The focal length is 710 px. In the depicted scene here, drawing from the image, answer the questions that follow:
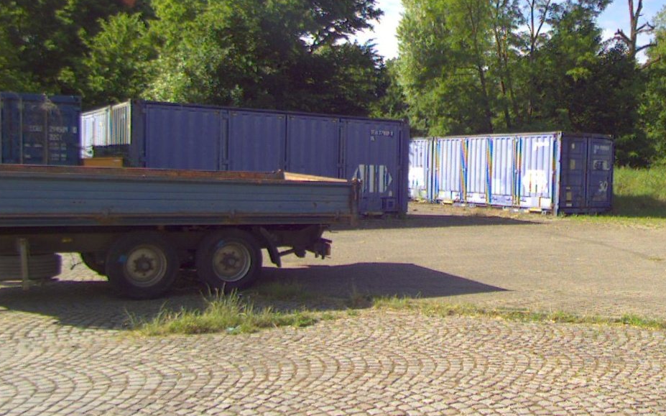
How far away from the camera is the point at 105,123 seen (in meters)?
18.0

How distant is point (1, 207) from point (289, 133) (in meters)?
10.6

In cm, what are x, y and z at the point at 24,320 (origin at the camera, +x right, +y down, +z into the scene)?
(-279, 99, 705)

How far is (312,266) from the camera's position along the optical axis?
10.3 metres

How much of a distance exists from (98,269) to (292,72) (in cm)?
2809

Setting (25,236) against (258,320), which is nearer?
(258,320)

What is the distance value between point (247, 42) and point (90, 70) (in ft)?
33.9

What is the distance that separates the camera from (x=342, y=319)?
7.06 metres

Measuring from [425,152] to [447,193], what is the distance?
2.22 metres

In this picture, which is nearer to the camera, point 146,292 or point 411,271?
point 146,292

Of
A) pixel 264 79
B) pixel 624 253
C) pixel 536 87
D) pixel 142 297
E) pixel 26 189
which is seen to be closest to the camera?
pixel 26 189

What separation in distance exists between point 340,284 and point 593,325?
3.30 meters

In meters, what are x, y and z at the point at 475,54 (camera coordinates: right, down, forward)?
(7.20, -7.51, 35.15)

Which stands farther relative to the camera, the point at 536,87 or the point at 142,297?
the point at 536,87

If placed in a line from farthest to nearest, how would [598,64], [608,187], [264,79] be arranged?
[598,64] > [264,79] > [608,187]

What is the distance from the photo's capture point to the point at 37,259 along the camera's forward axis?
26.4ft

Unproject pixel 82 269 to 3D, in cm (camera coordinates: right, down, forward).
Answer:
(-324, 78, 996)

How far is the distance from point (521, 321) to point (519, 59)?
32.2 m

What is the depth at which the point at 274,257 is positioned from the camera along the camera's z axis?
11.1 meters

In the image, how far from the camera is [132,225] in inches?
360

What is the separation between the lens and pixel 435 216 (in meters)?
17.7

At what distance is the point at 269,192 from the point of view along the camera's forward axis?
884 centimetres

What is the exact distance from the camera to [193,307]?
7320 millimetres
